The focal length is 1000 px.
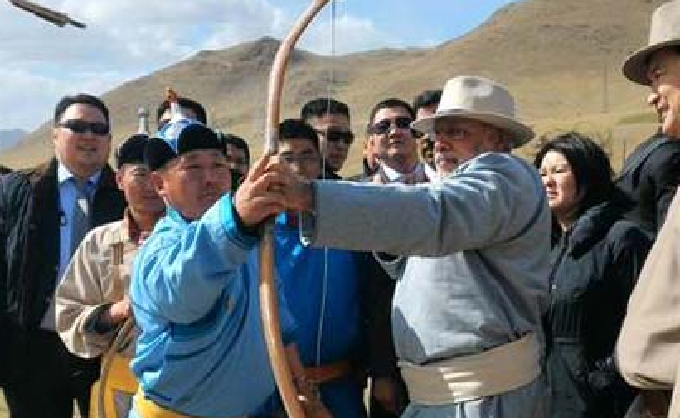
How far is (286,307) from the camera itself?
413cm

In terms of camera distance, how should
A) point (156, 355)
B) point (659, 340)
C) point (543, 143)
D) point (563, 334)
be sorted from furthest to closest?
point (543, 143) > point (563, 334) > point (156, 355) > point (659, 340)

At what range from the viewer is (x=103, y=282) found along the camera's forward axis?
458 cm

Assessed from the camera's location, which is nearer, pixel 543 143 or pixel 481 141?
pixel 481 141

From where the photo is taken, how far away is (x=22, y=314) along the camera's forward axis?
16.7 ft

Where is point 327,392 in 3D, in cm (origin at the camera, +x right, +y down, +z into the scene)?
(-6, 84, 459)

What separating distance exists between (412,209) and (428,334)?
56 cm

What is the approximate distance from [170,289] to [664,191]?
214 centimetres

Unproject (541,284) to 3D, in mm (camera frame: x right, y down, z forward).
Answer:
(656, 245, 3241)

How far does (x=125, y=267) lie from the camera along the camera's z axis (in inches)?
179

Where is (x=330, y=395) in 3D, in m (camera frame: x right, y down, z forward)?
(-0.04, 0.86, 4.59)

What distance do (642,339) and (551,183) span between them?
1.89 m

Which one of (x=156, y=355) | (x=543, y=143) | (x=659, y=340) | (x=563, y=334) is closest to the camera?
(x=659, y=340)

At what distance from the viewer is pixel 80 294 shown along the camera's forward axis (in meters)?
4.58

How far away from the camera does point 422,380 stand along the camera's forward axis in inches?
128

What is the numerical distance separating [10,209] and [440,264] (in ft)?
9.53

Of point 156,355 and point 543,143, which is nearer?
point 156,355

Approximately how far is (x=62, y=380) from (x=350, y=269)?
1598mm

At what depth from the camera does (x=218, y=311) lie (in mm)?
3467

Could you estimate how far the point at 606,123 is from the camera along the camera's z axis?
54.9 m

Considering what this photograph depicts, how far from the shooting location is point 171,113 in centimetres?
404

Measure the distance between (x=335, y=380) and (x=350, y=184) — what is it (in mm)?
1954

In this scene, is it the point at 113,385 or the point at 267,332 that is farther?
the point at 113,385
